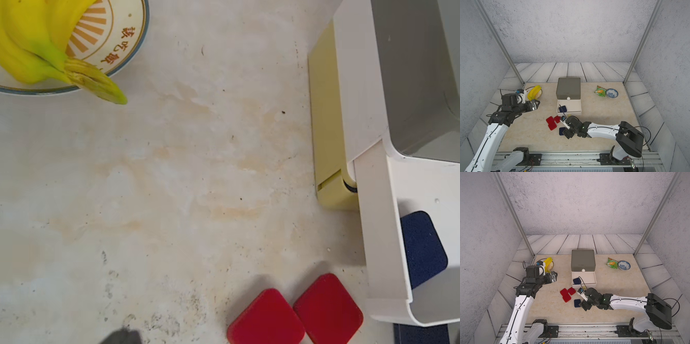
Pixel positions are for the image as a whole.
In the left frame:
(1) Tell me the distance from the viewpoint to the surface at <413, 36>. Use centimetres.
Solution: That's 23.8 centimetres.
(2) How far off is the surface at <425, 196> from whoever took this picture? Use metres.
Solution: Somewhere near 0.311 metres.
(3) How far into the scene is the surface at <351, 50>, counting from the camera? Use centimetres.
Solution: Roughly 32.9 centimetres from the viewpoint.
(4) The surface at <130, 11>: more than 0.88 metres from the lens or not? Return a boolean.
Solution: false
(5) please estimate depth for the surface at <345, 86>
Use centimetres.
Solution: It's roughly 33.6 centimetres from the lens.
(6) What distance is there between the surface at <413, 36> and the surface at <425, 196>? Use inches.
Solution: The distance is about 5.9 inches.
